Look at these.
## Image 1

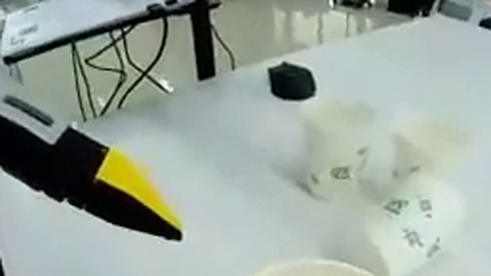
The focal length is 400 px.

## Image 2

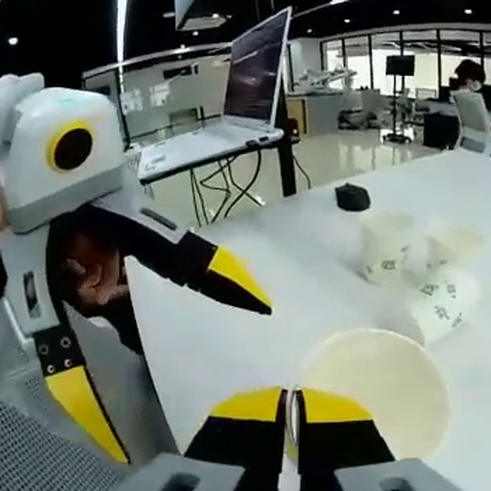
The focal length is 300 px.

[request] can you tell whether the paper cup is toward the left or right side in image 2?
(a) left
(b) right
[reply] b
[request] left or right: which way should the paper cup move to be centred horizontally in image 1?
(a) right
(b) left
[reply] b
